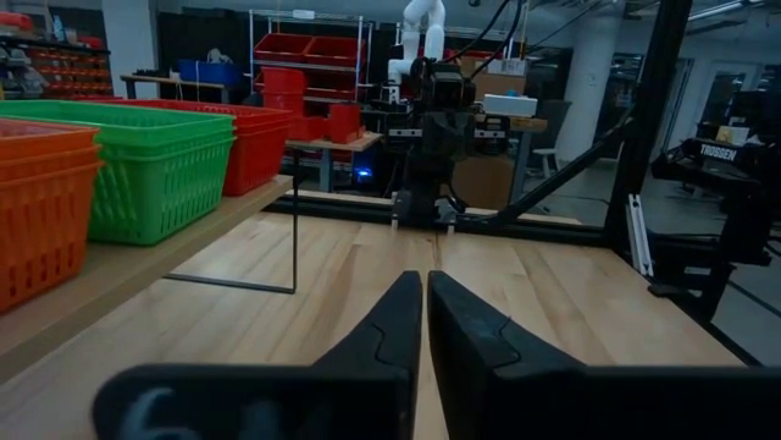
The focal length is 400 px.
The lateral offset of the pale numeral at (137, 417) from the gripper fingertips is 0.03 m to the left.
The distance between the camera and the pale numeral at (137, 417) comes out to 0.03 m.
